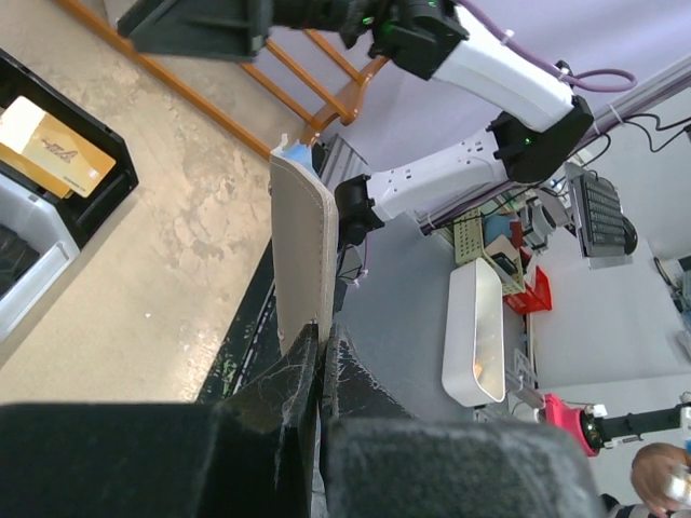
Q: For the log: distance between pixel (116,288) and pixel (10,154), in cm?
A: Roughly 17 cm
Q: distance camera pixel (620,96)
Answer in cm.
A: Roughly 74 cm
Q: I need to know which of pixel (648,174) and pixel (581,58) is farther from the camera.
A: Pixel (648,174)
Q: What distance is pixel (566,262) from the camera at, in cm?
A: Roughly 341 cm
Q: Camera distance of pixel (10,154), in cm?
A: Roughly 43 cm
